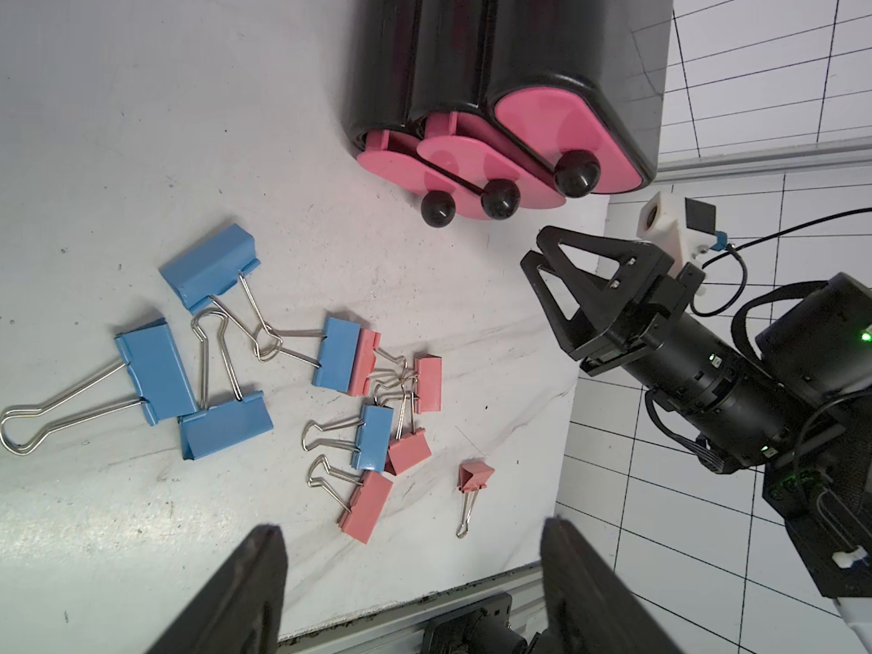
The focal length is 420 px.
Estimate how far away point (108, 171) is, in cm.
21.5
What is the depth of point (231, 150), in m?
0.26
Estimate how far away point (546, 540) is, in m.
0.09
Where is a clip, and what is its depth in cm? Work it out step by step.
Pixel: (224, 424)
Edge pixels: (193, 319), (229, 446)
Span in pixels = √((229 − 193)² + (446 − 319)²) = 132 px
True span ≈ 7.7 cm
Distance from the camera = focal length × true span ÷ span in pixels = 420 × 7.7 ÷ 132 = 24.5 cm
